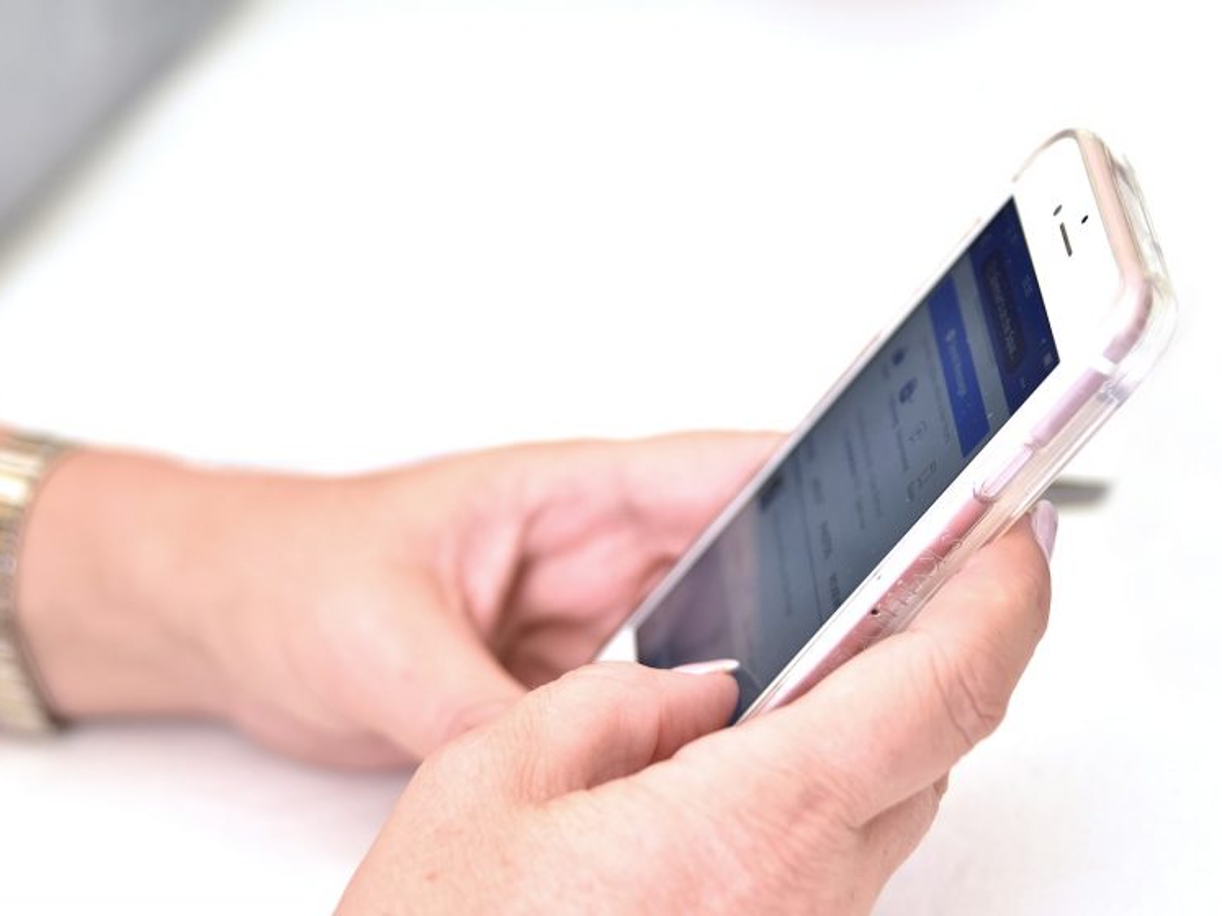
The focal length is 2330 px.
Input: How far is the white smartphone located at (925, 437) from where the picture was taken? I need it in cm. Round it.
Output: Approximately 40cm.
